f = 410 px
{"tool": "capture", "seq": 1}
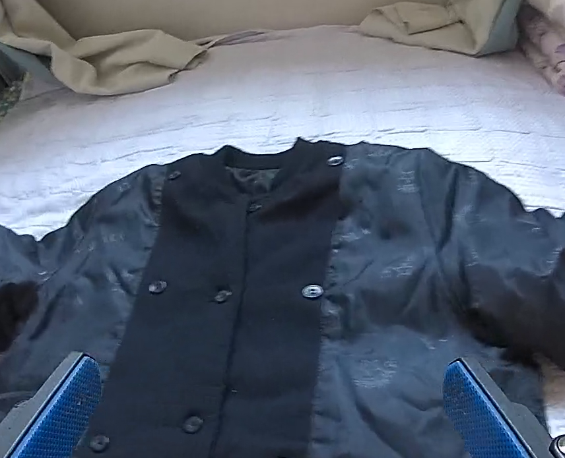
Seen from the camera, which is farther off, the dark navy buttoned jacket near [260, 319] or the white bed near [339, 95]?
The white bed.
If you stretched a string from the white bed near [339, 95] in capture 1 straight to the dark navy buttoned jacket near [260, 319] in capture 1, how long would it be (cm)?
42.2 cm.
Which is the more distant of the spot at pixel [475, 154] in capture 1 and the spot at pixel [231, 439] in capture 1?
The spot at pixel [475, 154] in capture 1.
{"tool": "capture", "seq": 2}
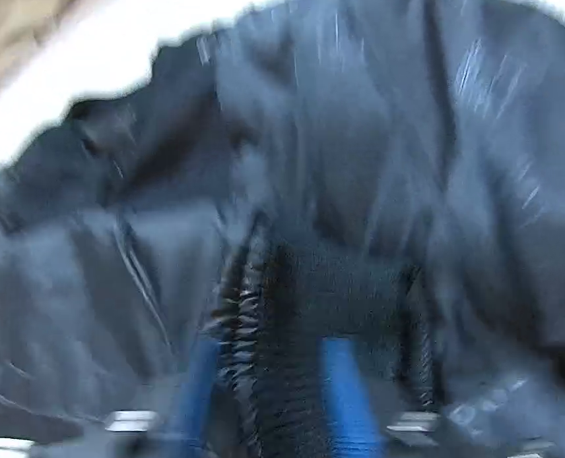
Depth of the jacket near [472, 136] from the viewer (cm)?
12.9 cm.
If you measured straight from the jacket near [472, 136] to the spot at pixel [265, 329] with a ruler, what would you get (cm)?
9.6 cm.
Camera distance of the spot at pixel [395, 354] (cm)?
12.2 cm.
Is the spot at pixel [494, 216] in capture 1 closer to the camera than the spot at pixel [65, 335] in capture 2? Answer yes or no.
No.
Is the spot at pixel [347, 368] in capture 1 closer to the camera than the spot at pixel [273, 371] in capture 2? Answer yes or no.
No.
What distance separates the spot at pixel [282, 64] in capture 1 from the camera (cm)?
74.6 cm.
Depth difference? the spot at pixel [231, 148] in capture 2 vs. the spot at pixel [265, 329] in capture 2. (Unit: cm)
8.3 cm.
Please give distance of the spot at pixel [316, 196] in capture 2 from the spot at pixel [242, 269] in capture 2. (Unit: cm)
4.9 cm.
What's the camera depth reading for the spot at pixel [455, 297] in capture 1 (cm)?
28.7 cm.
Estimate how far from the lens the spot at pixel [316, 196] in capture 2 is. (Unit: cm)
16.2 cm.
